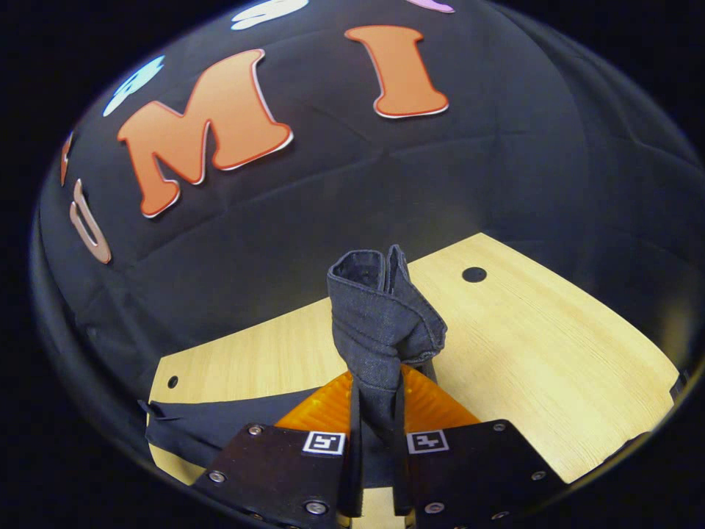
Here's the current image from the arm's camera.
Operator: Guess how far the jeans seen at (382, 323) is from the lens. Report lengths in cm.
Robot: 11.7cm
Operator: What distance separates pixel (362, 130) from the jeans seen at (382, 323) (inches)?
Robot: 15.6in
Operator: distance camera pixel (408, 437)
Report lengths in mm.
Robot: 59mm
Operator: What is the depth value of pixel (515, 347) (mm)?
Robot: 287mm
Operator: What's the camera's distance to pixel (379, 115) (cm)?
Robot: 34.9cm
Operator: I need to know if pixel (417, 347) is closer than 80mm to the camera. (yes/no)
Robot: No
